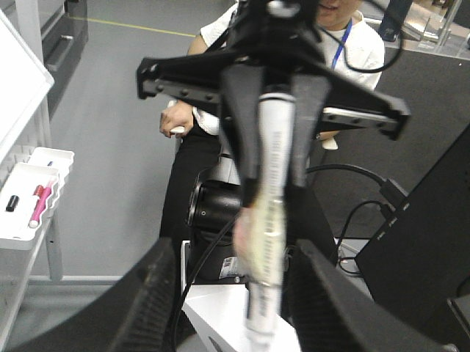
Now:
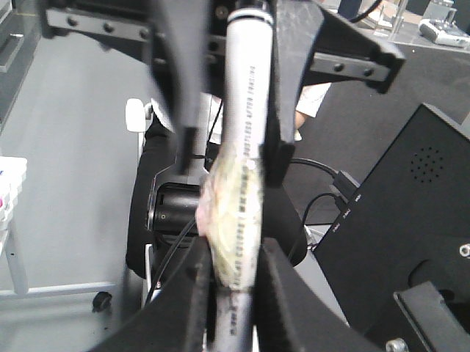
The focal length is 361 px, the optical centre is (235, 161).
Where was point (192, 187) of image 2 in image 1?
[232, 186]
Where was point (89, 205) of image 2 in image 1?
[124, 201]
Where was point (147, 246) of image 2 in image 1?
[184, 242]
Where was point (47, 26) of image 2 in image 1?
moved
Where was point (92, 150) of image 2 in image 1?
[130, 148]
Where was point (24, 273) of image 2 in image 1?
[61, 261]
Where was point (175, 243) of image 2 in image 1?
[214, 241]
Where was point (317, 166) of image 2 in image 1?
[364, 172]
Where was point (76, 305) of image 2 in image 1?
hidden
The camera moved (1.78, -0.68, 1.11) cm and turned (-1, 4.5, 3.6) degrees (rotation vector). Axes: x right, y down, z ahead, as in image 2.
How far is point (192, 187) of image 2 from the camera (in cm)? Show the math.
In image 1: (232, 186)
Lens distortion: small
With the camera's turn undone = (232, 186) rotated by (1, -4.5, -3.6) degrees = (205, 181)
Parallax in x = 205 - 192 = 13 px
Pixels from centre = 205 - 235 = -30 px
Depth = (focal length * move right - pixels from centre * move ahead) / parallax = (361 * 1.78 - (-30) * 1.11) / 13 = (642.58 - (-33.3)) / 13 = 675.88 / 13 = 52.0 cm
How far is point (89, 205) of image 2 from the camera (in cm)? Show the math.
In image 1: (124, 201)
Lens distortion: small
With the camera's turn undone = (124, 201) rotated by (1, -4.5, -3.6) degrees = (95, 204)
Parallax in x = 95 - 89 = 6 px, too small to triangulate
Estimated depth: about 161.3 cm
